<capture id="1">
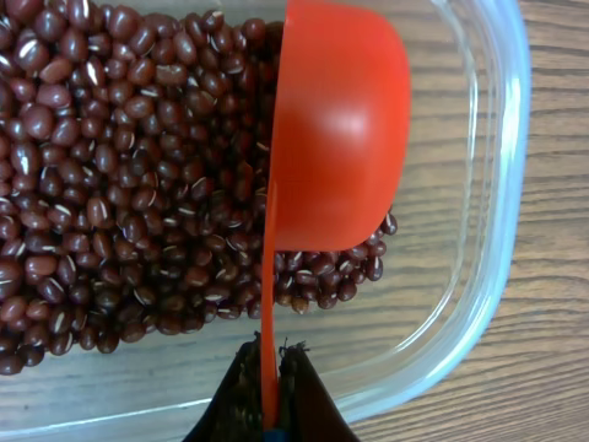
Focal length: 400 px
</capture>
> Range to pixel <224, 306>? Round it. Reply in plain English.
Roughly 12 cm from the viewpoint.
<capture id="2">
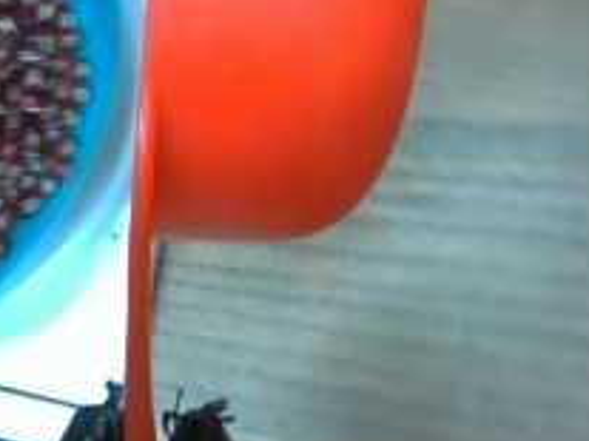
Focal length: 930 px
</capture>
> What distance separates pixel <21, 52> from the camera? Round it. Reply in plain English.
The camera is 27 cm from pixel <21, 52>.
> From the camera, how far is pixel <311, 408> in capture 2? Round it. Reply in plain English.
30 cm from the camera.
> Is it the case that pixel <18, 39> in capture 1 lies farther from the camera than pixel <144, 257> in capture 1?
no
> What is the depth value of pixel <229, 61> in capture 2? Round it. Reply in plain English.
Roughly 9 cm from the viewpoint.
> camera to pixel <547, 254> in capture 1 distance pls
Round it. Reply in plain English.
21 cm, roughly.
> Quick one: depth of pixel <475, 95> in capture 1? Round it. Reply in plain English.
Roughly 17 cm from the viewpoint.
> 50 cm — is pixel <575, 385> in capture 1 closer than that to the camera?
yes
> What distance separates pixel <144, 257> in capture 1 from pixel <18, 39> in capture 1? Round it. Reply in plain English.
I'd say 6 cm.
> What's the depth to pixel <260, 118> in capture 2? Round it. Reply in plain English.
Maybe 9 cm.
